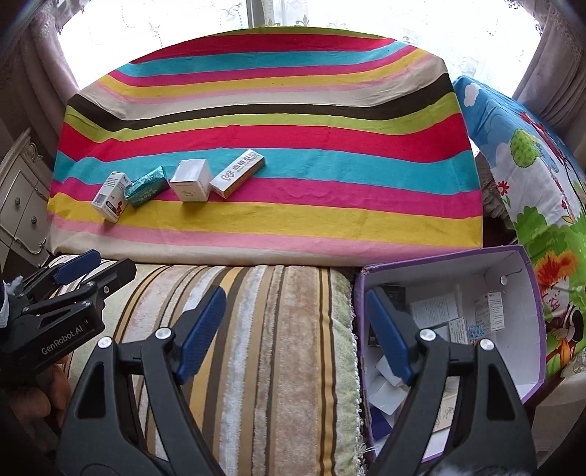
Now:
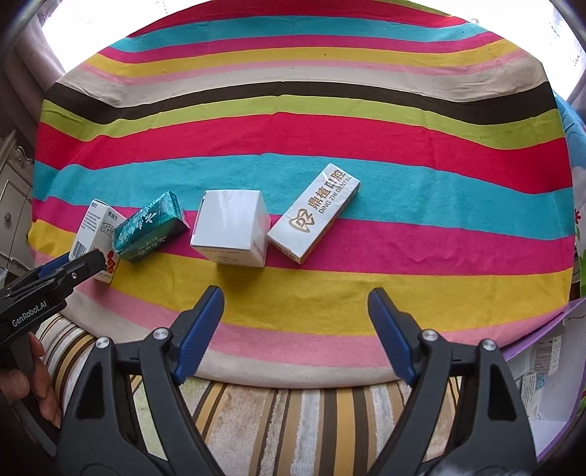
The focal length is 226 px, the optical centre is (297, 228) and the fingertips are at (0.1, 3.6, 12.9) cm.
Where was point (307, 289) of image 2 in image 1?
[227, 210]
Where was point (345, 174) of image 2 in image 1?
[256, 153]
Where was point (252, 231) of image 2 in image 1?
[199, 177]
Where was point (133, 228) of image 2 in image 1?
[139, 184]
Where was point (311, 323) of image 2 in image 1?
[226, 227]
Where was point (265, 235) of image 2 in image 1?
[208, 183]
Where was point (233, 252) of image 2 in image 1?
[189, 185]
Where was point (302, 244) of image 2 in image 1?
[225, 186]
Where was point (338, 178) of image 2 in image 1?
[251, 156]
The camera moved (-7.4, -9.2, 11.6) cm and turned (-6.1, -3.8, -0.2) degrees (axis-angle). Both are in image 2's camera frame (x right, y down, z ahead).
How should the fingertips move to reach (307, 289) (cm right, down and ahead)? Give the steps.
Match in image 1: (227, 210)
Lens distortion: small
With the camera's turn undone = (227, 210) rotated by (6.1, 3.8, 0.2) degrees = (242, 186)
Shift in y = 186 - 289 = -103 px
Pixels from centre = 186 - 228 = -42 px
Depth = (focal length * move down - pixels from centre * move ahead) / shift = (226 * (-9.2) - (-42) * 11.6) / (-103) = (-2079.2 - (-487.2)) / (-103) = -1592 / (-103) = 15.5 cm
Right of the camera ≈ 0.8 cm
Down from the camera ≈ 4.3 cm
From the fingertips = (right, down, depth) - fingertips = (0.8, 4.3, 15.5) - (0.1, 3.6, 12.9) = (0.7, 0.7, 2.6) cm
Between the fingers? no
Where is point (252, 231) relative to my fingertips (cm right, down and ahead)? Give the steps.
Match in image 1: (199, 177)
Lens distortion: too large to triangulate
Depth ≈ 12.8 cm
Right of the camera = (x - centre x) * depth / focal length = (252 - 297) * 12.8 / 226 = -2.5 cm
Down from the camera = (y - centre y) * depth / focal length = (231 - 228) * 12.8 / 226 = 0.2 cm
From the fingertips = (right, down, depth) - fingertips = (-2.5, 0.2, 12.8) - (0.1, 3.6, 12.9) = (-2.6, -3.4, -0.1) cm
Between the fingers? no
